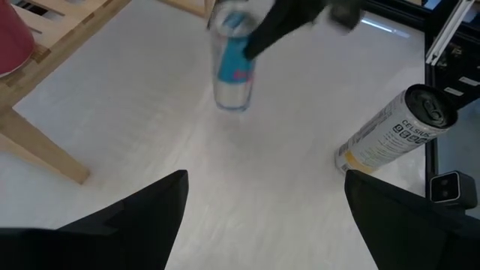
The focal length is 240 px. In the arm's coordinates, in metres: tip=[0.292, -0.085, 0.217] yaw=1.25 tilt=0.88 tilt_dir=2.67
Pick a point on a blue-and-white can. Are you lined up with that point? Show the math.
Blue-and-white can: pixel (230, 69)
Spot straight below the gripper: (218, 240)
Error right in the image ~ -0.008 m (as if seen from straight overhead; perspective puts the point's pixel right of the landing spot)
Error up in the image ~ 0.146 m
Image right, in the arm's axes = (cos(yaw), sin(yaw)) = (cos(1.25), sin(1.25)) = (0.315, 0.949)
Image up, in the arm's axes = (-sin(yaw), cos(yaw)) = (-0.949, 0.315)
Move = error right * image right + error up * image up = -0.008 * (0.315, 0.949) + 0.146 * (-0.949, 0.315) = (-0.141, 0.038) m
Target = tip + move = (0.292, -0.085) + (-0.141, 0.038) = (0.151, -0.047) m
Length of the move = sqrt((-0.141)**2 + 0.038**2) = 0.146 m
Lined up (within 0.02 m)? 0.146 >= 0.02, so no
